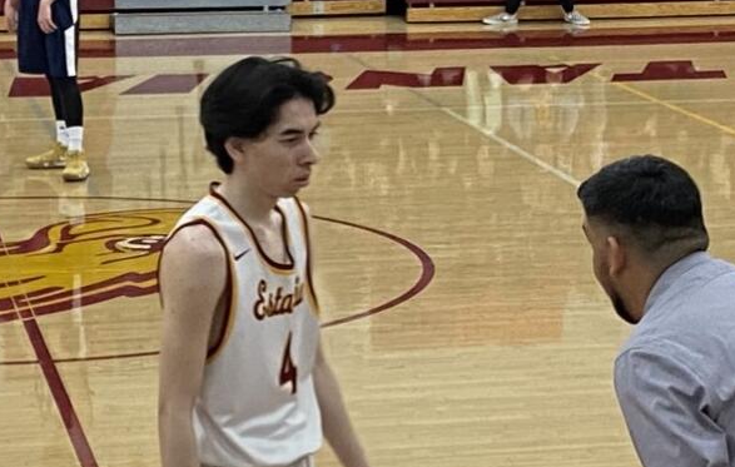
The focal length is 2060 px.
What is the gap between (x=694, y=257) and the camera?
10.9ft

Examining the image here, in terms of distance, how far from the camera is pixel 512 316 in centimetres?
861

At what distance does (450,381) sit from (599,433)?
83 centimetres

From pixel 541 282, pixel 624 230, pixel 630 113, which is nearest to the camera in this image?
pixel 624 230

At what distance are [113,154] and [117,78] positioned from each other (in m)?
3.44

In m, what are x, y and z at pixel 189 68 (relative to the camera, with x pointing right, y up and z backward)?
(-1.40, 1.30, -16.33)

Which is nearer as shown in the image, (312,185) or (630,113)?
(312,185)

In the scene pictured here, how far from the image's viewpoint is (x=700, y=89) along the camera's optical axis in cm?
1485

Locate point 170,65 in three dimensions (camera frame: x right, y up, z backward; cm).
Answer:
(-156, 133, -1651)

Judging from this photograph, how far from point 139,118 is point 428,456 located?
744cm

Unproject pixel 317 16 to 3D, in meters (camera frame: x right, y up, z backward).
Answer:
(-0.47, 2.05, -19.59)

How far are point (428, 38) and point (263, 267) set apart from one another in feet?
47.8

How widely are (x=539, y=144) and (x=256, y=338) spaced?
914 cm

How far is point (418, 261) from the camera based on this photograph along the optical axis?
31.6 ft

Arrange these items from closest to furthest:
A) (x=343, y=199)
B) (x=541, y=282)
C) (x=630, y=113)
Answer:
1. (x=541, y=282)
2. (x=343, y=199)
3. (x=630, y=113)

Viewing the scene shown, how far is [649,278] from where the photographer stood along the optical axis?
10.9 feet

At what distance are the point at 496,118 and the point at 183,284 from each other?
10.2 m

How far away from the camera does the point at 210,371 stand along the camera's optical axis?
3.64 meters

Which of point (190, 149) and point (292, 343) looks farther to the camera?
point (190, 149)

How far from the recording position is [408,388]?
24.8ft

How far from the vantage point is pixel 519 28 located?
62.0 feet

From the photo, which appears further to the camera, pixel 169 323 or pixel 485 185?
pixel 485 185

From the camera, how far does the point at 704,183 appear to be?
1133 centimetres
